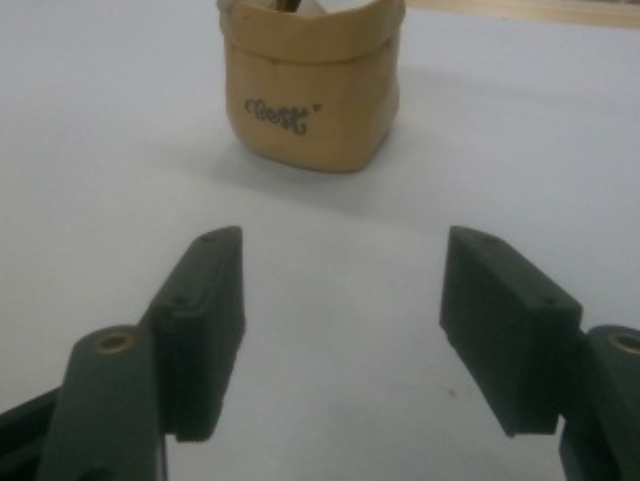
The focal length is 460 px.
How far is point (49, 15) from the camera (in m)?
0.403
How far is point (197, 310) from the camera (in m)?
0.069
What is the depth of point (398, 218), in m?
0.198
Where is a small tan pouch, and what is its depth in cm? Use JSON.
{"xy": [312, 74], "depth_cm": 18.0}
